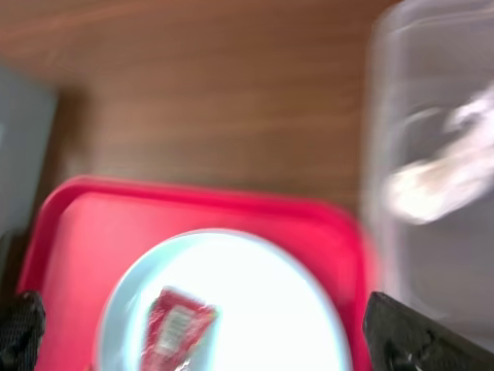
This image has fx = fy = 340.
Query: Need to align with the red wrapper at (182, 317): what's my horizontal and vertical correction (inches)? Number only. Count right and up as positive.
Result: -0.6, -4.9
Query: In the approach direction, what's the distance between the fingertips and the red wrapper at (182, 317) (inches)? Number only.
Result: 4.5
